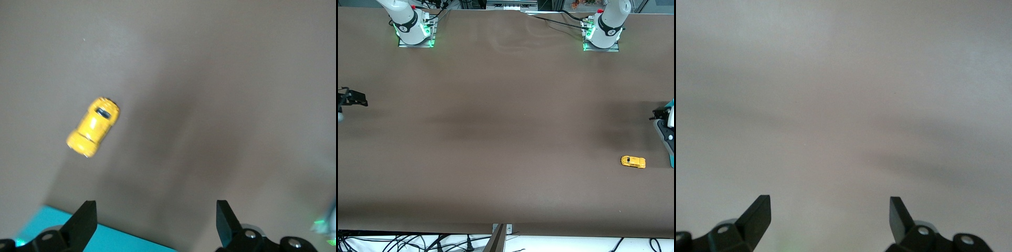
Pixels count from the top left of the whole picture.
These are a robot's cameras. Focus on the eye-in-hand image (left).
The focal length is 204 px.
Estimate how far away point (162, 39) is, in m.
0.35
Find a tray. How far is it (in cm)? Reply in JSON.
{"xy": [115, 240], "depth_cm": 38.6}
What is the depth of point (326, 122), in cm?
46.1
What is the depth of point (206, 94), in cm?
39.0
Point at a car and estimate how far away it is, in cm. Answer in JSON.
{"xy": [93, 126], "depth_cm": 33.4}
